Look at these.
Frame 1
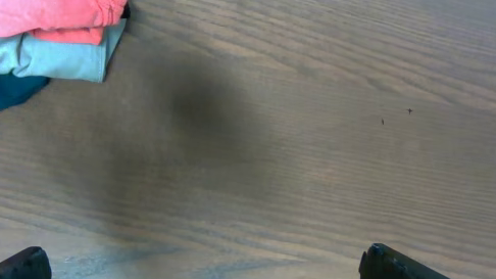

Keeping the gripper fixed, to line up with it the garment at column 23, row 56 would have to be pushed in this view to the right.
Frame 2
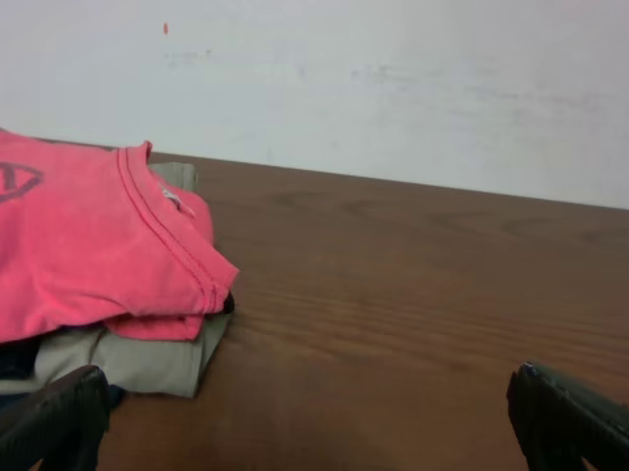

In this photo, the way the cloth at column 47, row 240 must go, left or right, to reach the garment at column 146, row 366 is right.
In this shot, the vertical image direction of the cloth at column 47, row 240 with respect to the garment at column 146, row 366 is up.
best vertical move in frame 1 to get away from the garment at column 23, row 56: down
